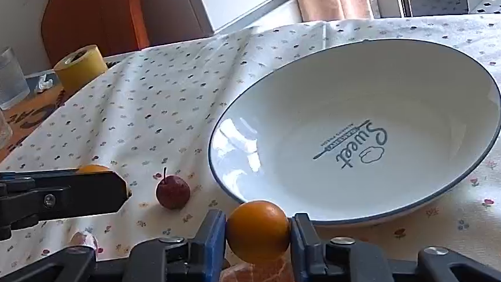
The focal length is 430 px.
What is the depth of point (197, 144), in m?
0.378
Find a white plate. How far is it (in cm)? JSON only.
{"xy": [356, 133], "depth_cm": 32.1}
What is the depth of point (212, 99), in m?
0.454
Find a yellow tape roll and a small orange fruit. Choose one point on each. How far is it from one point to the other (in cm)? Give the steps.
Yellow tape roll: pixel (82, 65), depth ≈ 61.2 cm
Small orange fruit: pixel (255, 227), depth ≈ 12.8 cm
Gap across the image ≈ 29.1 cm
Depth gap = 61.2 - 12.8 = 48.4 cm
Straight-line distance = √(gap across the image² + depth gap²) = √(29.1² + 48.4²) = 56.5 cm
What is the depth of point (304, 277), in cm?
9.4
